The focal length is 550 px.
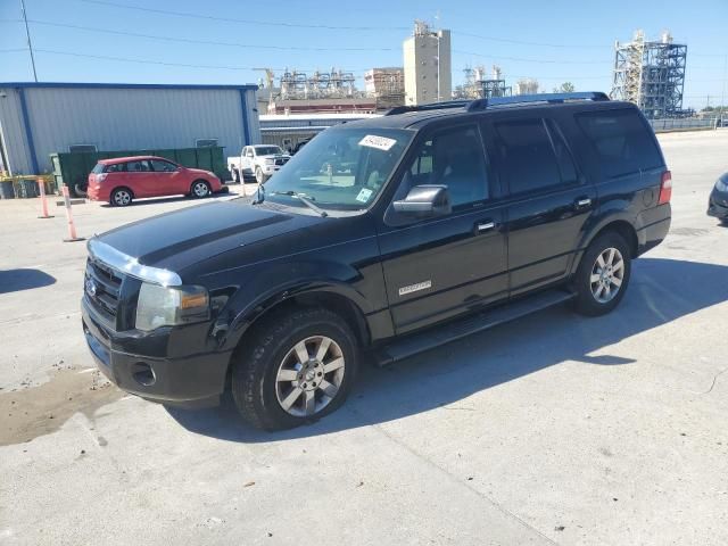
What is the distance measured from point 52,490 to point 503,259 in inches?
131

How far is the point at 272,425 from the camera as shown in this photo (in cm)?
346

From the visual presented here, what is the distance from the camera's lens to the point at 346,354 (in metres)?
3.64

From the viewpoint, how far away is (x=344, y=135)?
4.60 meters

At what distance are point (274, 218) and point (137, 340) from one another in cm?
118

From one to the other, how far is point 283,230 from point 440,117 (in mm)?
1561

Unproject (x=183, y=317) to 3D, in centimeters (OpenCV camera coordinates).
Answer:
(-100, 25, 306)

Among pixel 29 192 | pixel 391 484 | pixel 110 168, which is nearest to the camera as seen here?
pixel 391 484

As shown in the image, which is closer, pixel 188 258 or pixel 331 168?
pixel 188 258

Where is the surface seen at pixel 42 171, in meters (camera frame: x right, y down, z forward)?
(-15.10, -4.78, 26.03)

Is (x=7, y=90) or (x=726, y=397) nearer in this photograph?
(x=726, y=397)

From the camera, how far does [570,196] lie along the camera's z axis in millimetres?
4746

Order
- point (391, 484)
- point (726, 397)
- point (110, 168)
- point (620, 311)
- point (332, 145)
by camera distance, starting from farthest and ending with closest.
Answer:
point (110, 168) > point (620, 311) > point (332, 145) > point (726, 397) > point (391, 484)

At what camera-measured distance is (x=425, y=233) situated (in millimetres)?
3869

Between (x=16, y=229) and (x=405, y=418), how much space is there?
13.6 m

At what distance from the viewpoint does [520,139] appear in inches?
178

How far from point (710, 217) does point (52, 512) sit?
11.2 meters

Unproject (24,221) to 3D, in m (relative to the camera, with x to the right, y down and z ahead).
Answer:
(-9.45, -1.44, 15.42)

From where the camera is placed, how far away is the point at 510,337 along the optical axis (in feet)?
16.1

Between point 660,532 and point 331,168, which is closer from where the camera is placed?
point 660,532

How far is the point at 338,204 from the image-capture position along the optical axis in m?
3.89

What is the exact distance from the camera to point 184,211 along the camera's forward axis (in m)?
4.52

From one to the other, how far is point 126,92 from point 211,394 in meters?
28.1
